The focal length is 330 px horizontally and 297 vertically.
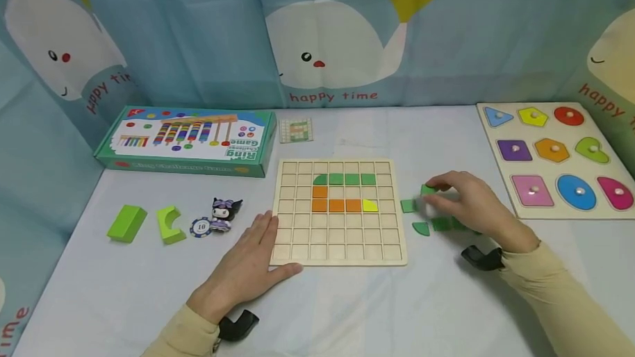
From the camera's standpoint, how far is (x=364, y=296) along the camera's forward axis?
0.506m

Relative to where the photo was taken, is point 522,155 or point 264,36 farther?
point 522,155

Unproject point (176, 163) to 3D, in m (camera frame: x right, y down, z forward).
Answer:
(-0.261, -0.032, 0.618)

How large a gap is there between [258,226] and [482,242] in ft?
1.152

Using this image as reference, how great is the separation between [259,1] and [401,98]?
0.362 m

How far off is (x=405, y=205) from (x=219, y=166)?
13.60 inches

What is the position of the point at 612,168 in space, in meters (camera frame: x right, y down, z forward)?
(0.555, -0.020, 0.606)

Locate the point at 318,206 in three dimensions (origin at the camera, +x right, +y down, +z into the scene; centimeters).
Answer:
(0.2, 5.4, 59.0)

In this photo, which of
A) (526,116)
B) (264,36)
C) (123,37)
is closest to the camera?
(264,36)

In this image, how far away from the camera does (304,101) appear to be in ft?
2.283

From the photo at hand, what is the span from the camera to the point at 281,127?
699 mm

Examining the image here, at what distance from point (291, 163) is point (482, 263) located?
1.224ft

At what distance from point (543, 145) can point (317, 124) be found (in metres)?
0.456

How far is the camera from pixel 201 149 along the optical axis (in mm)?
617

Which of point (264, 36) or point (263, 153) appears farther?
point (263, 153)

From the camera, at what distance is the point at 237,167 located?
0.616 metres

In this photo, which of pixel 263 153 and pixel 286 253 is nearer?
pixel 286 253

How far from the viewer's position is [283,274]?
0.515 m

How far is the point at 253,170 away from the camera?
0.621 metres

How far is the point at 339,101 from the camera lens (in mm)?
698

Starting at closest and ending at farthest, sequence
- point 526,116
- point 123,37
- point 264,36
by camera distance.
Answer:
point 264,36
point 123,37
point 526,116

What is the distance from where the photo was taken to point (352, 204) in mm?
590

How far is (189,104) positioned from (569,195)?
77.3cm
